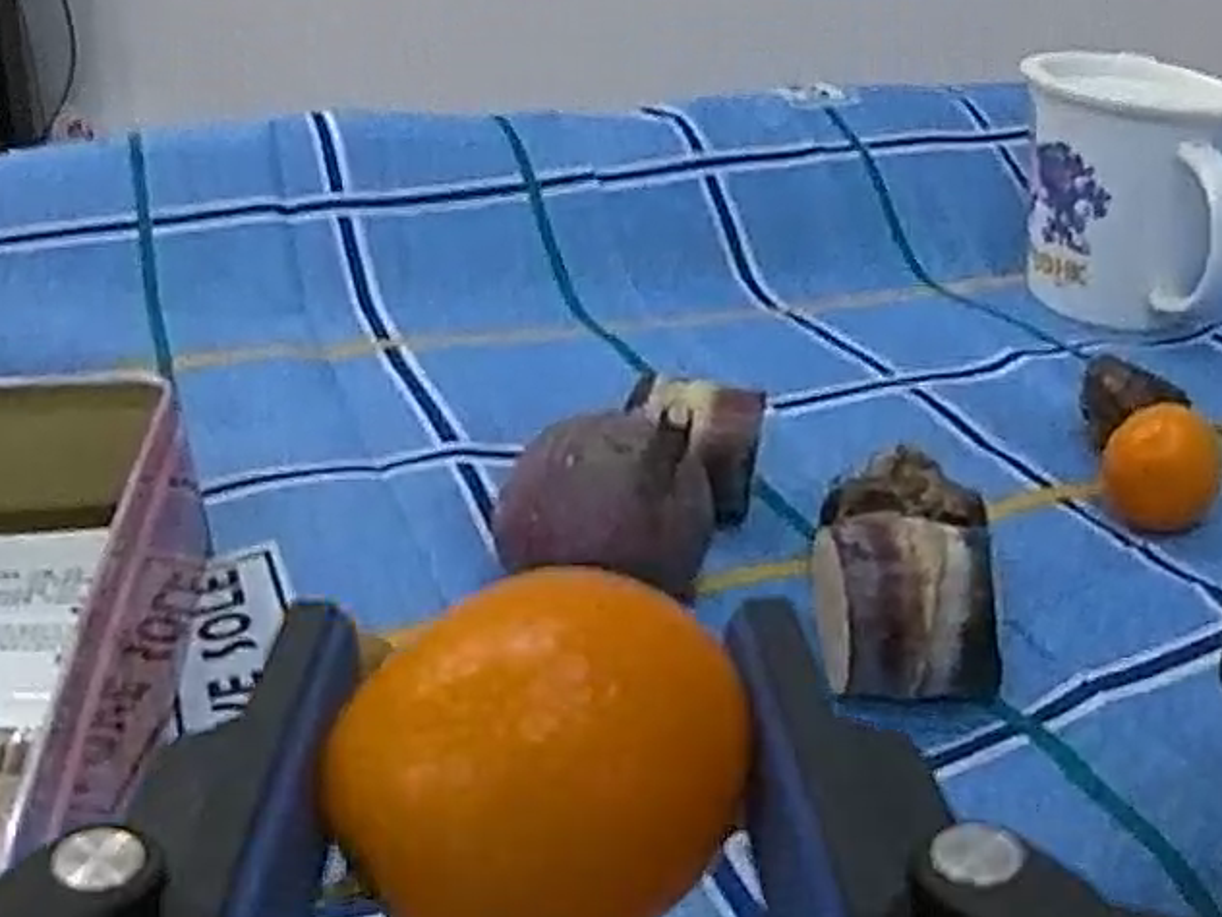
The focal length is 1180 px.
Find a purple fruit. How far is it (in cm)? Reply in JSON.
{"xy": [610, 492], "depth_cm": 25.6}
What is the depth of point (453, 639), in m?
0.099
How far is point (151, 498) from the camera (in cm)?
25.4
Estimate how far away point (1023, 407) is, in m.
0.367
